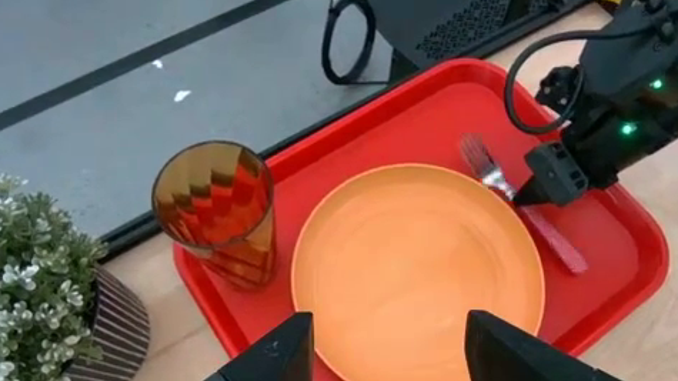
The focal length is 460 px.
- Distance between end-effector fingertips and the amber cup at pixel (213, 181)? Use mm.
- 316 millimetres
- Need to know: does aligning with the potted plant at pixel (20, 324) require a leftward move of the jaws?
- yep
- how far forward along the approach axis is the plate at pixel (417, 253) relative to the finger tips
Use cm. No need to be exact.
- 36 centimetres
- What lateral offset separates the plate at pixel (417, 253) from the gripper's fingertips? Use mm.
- 61 millimetres to the right
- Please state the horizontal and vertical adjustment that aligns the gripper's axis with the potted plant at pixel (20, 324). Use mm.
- 205 millimetres to the left; 75 millimetres down
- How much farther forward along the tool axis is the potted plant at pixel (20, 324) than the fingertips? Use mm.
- 143 millimetres
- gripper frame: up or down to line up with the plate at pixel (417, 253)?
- down
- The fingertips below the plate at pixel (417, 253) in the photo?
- yep
